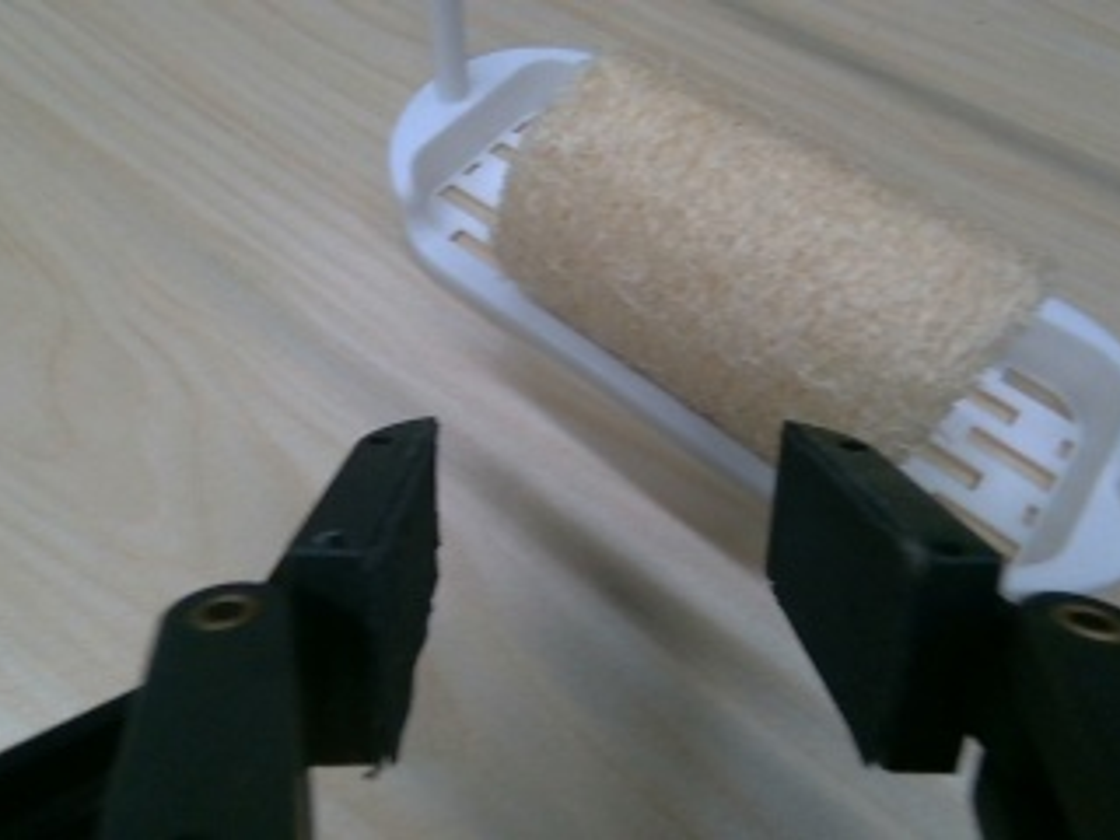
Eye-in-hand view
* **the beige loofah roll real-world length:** 0.08 metres.
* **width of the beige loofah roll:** 0.04 metres.
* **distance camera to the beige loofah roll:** 0.11 metres.
